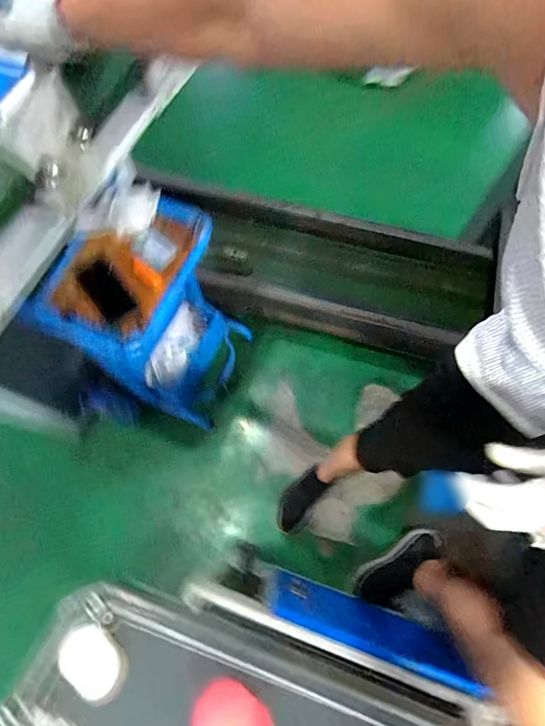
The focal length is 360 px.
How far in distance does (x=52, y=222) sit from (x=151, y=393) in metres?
0.714

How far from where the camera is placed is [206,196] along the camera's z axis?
1376 millimetres

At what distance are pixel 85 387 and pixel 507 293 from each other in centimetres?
109.7

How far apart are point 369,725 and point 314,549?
2.969 ft

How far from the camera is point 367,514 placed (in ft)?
3.779

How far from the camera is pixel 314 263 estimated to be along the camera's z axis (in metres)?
1.309

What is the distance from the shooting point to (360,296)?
1.264 metres

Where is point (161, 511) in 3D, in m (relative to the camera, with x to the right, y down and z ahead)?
(-0.362, 0.484, 1.177)

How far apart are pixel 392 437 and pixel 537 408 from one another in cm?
37.0

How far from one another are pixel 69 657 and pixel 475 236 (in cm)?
140.0

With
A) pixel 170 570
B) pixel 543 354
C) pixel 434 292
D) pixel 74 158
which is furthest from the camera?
pixel 434 292

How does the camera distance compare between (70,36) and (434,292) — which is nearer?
(70,36)

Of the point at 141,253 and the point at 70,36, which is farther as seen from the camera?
the point at 141,253

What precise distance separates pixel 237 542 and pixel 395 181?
1399mm

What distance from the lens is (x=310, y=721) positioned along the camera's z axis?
0.858ft

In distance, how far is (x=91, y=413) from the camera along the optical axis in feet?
3.706

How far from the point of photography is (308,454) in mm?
1225

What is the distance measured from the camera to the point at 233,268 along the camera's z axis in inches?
47.94

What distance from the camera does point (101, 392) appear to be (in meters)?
1.137

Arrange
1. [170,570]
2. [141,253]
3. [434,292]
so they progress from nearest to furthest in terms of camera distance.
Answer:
[141,253], [170,570], [434,292]

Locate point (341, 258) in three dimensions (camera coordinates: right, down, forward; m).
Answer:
(0.248, -0.378, 1.311)

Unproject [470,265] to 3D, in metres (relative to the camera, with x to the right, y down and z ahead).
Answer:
(0.660, -0.326, 1.208)
